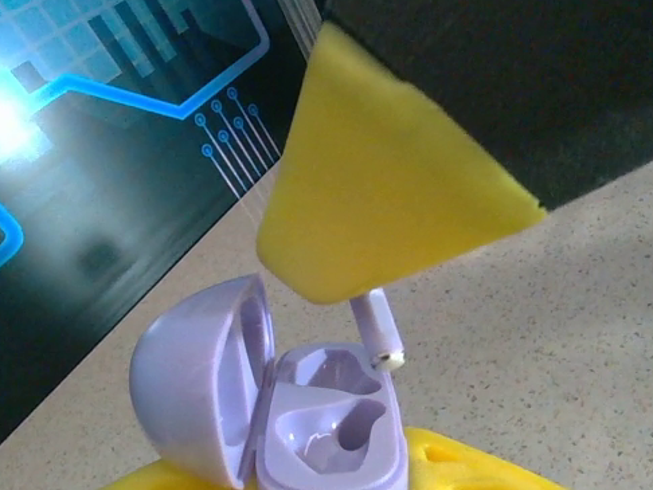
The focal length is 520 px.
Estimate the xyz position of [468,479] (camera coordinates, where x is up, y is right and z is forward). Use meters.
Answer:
(-0.030, 0.018, 0.066)

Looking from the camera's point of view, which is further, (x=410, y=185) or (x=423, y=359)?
(x=423, y=359)

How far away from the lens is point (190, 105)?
731 millimetres

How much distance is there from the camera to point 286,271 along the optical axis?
0.082 metres

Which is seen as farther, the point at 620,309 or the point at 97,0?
the point at 97,0

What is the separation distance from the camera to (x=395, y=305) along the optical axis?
1.449 feet

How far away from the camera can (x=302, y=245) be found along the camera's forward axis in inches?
3.07

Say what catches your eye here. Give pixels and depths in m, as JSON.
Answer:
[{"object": "lavender charging case", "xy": [327, 462], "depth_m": 0.069}]

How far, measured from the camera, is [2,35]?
0.561 m

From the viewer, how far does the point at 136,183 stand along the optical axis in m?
0.673

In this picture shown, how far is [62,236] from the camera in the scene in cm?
60.7

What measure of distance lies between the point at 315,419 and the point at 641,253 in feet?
1.210

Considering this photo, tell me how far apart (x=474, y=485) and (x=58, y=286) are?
0.630 m

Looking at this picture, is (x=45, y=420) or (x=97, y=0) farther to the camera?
(x=97, y=0)

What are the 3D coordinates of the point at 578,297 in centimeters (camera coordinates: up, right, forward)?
(-3.7, 17.6, 36.1)

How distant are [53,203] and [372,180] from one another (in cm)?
62.1

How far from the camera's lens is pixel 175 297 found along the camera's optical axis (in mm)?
637

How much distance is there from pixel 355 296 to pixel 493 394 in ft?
0.935
